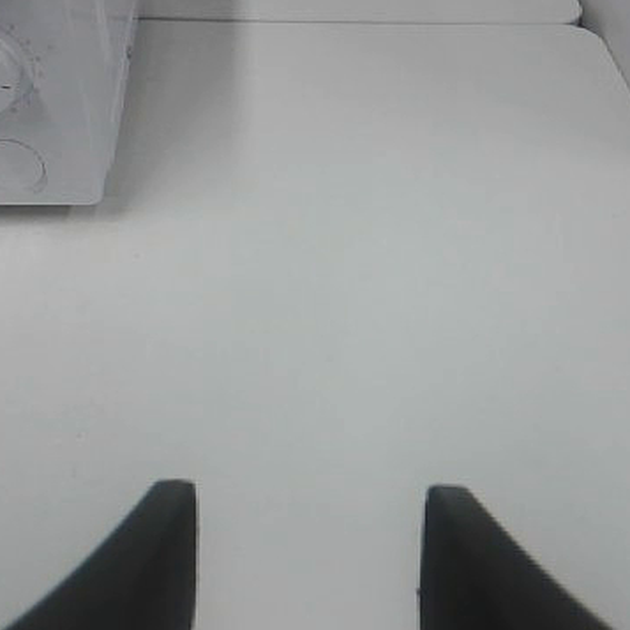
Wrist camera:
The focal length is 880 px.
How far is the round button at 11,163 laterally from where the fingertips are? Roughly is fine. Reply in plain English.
The left/right gap between the gripper fingers and the round button at 11,163 measures 16 cm to the left.

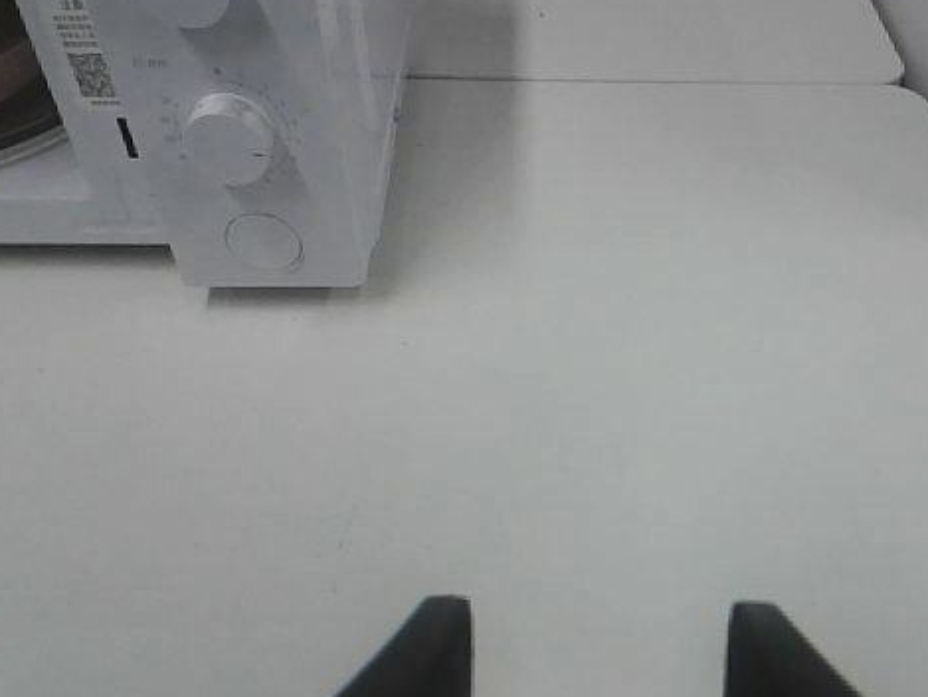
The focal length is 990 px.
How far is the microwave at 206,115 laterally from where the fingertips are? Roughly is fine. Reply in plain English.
The left/right gap between the gripper fingers and the microwave at 206,115 measures 16 cm to the left.

